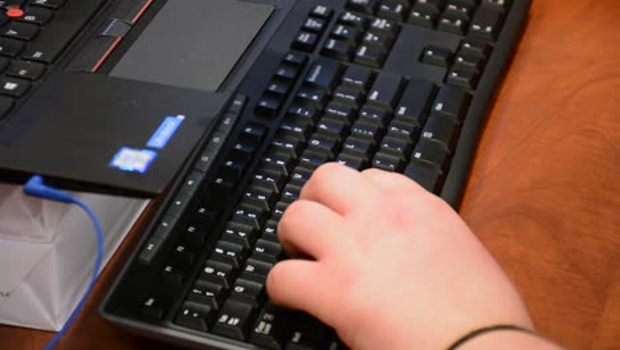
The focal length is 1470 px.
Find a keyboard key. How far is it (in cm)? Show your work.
Position in the image: (416, 101)
Edge pixels: (408, 119), (425, 81)
Size in the image = sqrt((425 - 408)^2 + (119 - 81)^2) = 42 px
Real size: about 4.1 cm
Distance from the camera = focal length * real size / size in the image = 1470 * 4.1 / 42 = 143.5 cm
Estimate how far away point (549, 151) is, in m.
1.42
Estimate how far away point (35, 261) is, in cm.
130.9
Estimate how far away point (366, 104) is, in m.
1.43
